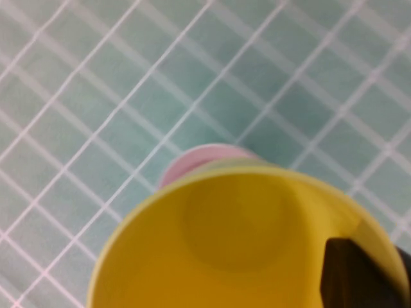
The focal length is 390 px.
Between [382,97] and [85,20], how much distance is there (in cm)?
26.1

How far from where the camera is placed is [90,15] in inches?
13.39

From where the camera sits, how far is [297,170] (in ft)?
1.072

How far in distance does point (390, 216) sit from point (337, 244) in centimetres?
24.6

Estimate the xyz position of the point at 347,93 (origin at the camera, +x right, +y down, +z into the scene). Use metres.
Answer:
(0.123, -0.054, 0.326)

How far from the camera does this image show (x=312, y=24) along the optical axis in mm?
330

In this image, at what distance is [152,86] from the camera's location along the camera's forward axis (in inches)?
13.22

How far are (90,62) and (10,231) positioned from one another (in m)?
0.165

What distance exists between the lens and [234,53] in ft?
1.088

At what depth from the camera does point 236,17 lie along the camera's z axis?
332 mm

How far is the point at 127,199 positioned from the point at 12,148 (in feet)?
0.364

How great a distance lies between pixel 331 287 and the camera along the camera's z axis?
104mm

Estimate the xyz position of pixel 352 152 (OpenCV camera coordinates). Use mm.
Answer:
(126, -5, 324)

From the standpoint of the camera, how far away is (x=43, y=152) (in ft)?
1.123

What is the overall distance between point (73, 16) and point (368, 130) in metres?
0.271

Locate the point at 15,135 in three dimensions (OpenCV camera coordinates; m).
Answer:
(-0.163, -0.021, 0.345)

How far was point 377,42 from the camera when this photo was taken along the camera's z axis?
326 mm

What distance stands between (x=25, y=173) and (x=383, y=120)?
1.013 ft
